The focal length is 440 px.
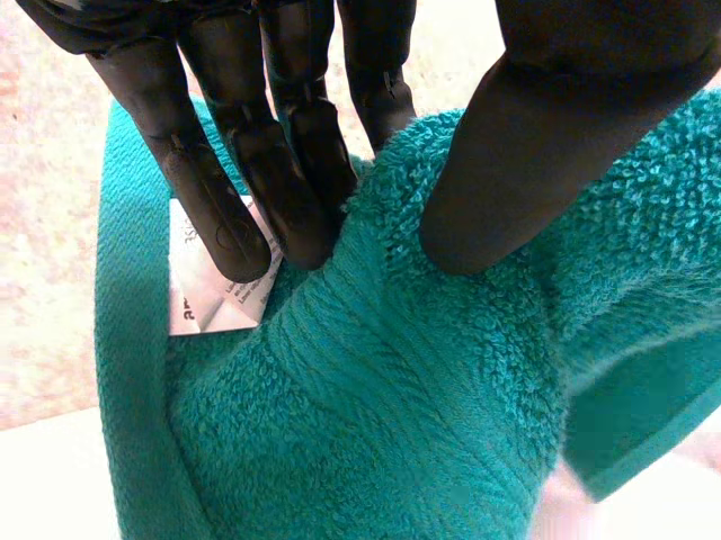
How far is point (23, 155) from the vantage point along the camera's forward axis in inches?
20.49

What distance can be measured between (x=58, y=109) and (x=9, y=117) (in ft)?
0.163

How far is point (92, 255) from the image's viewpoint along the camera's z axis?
56.8 cm

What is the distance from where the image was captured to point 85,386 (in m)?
0.581

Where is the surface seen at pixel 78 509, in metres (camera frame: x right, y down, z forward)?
(-0.245, 0.204, 0.380)

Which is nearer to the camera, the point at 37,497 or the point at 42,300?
the point at 37,497

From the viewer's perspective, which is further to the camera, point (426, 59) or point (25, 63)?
point (426, 59)

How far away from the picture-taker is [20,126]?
1.692 ft

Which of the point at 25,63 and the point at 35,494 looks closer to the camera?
the point at 35,494

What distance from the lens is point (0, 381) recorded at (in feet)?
1.766

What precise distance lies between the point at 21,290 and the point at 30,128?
19.6 centimetres

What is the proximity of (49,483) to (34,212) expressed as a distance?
31.4 cm

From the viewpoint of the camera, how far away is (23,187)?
20.63 inches

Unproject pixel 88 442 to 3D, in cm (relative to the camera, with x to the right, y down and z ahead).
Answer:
(-30.7, 19.0, 49.3)

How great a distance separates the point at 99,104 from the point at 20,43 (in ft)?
0.308

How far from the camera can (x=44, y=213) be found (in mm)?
537

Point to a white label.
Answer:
[208,295]

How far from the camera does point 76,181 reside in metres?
0.548
